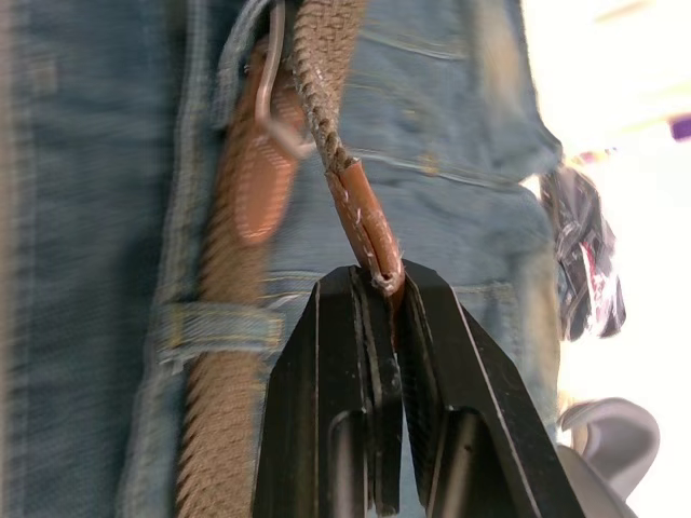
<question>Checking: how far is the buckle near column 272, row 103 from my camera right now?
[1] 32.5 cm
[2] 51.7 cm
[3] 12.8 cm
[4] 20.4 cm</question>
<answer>3</answer>
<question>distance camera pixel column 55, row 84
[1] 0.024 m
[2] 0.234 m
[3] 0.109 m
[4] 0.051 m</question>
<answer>3</answer>
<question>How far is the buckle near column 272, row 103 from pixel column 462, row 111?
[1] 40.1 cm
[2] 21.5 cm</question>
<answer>2</answer>
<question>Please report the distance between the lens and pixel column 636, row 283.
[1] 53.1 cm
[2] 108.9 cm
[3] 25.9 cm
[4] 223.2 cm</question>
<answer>1</answer>
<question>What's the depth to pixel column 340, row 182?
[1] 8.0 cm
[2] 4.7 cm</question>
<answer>1</answer>
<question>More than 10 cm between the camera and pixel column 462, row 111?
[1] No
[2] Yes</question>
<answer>2</answer>
